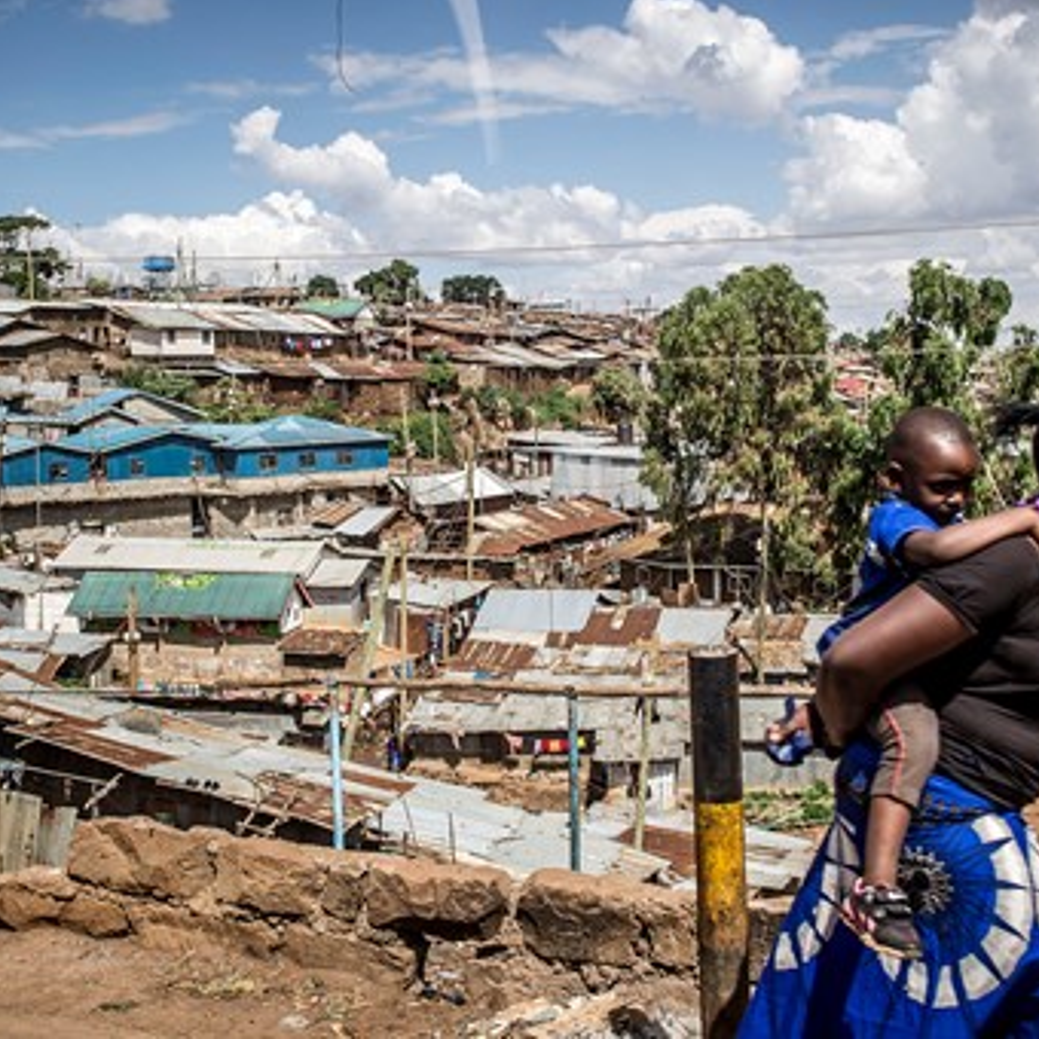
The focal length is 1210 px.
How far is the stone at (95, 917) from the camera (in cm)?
441.4
